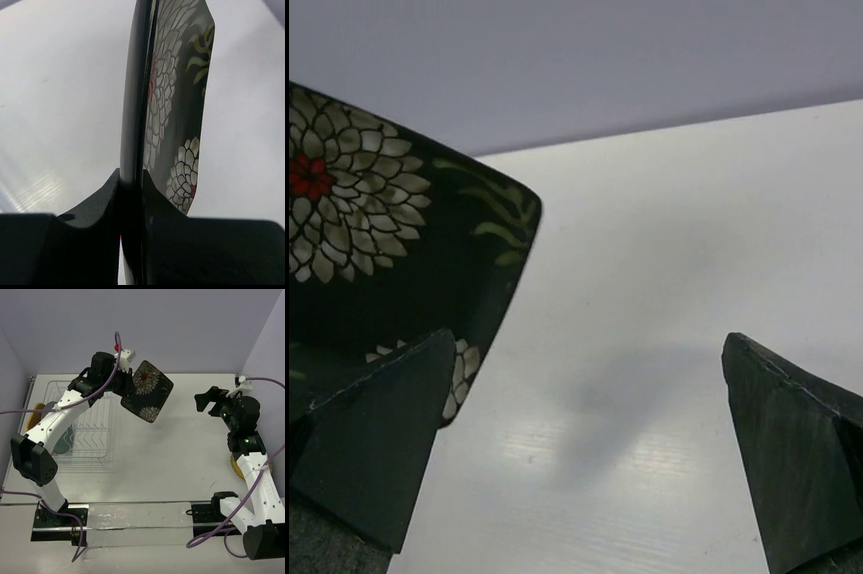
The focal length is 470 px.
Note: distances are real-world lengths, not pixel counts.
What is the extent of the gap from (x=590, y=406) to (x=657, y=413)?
0.07 meters

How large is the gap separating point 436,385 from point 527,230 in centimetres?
17.7

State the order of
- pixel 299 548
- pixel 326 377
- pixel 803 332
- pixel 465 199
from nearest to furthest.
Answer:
pixel 299 548 < pixel 465 199 < pixel 326 377 < pixel 803 332

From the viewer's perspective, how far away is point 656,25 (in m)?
0.48

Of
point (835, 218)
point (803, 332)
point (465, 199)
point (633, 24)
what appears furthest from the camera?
point (633, 24)

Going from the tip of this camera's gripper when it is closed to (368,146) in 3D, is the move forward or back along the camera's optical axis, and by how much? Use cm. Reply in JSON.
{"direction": "forward", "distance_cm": 13.4}

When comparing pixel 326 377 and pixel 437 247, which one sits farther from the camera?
pixel 326 377

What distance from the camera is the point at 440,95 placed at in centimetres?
64.5

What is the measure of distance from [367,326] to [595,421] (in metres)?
0.23

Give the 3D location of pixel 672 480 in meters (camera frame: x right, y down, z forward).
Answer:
(0.082, 0.165, 0.394)

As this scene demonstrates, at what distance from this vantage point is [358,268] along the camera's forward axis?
0.31 m

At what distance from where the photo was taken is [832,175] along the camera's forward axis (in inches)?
18.21

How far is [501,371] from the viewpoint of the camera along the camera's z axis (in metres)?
0.52

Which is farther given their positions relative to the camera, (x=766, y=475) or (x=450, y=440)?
(x=450, y=440)

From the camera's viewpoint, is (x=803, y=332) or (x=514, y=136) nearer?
(x=803, y=332)

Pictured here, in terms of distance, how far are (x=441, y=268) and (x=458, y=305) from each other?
27 mm

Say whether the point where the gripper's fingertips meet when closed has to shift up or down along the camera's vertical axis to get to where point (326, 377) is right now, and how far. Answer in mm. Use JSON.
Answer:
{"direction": "down", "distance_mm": 45}

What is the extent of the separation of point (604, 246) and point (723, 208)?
0.454 ft

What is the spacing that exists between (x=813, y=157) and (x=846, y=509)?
1.617ft

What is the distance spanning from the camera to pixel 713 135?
55.3cm

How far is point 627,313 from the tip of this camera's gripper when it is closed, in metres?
0.34

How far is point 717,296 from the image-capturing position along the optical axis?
45.4 cm

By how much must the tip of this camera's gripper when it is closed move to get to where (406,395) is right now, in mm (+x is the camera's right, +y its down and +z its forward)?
(-45, 9, -31)

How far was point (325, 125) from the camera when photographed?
276 millimetres

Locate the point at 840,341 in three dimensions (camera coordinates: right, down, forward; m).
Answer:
(0.227, 0.047, 0.387)

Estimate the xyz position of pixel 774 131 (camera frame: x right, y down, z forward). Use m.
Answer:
(0.226, -0.176, 0.517)

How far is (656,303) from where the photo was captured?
479mm
